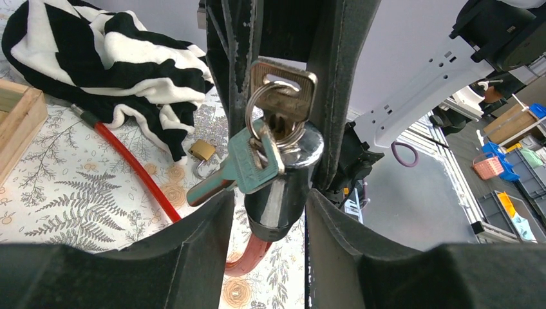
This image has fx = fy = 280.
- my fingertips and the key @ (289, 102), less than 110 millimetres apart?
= yes
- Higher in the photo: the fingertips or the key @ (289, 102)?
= the key @ (289, 102)
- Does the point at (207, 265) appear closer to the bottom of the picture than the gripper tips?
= yes
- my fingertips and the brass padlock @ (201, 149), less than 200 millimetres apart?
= no
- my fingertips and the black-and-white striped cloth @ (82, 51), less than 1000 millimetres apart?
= yes
